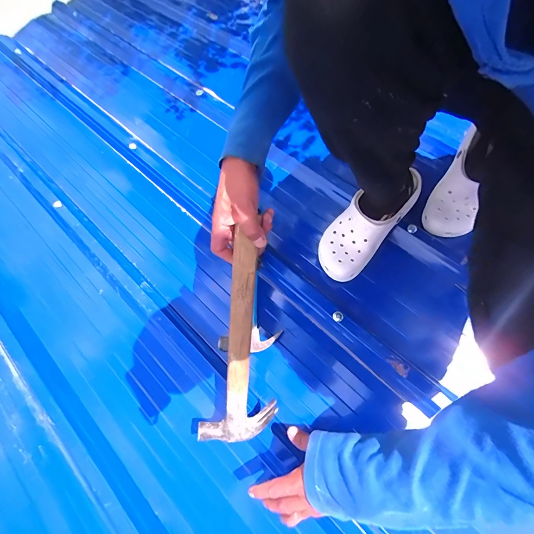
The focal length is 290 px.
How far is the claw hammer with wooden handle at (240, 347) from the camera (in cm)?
43.2
